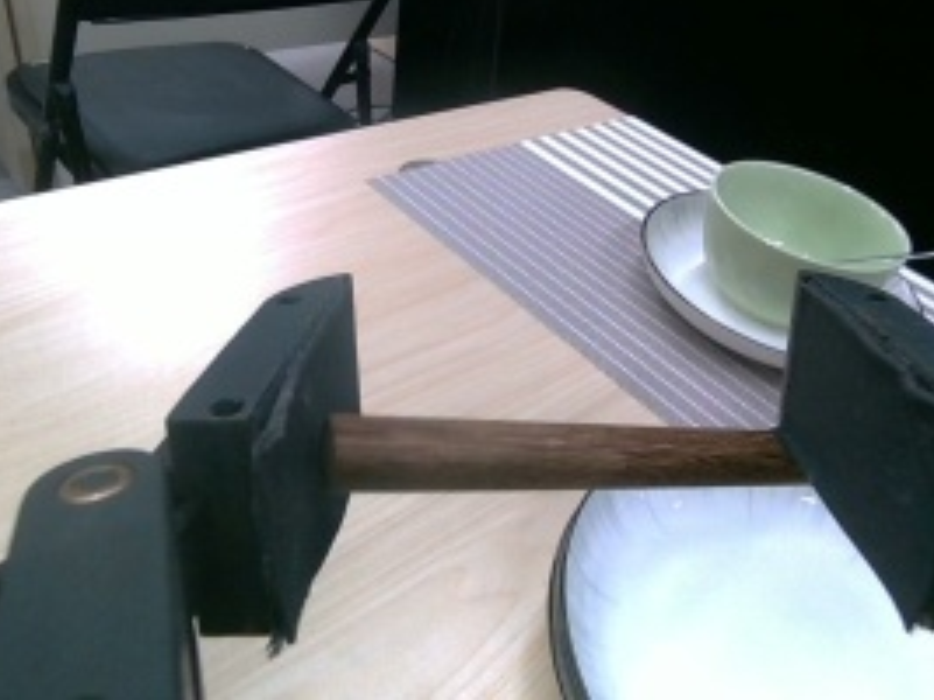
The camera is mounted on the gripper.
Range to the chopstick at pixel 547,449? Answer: 9.1 cm
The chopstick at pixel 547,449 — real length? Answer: 5.8 cm
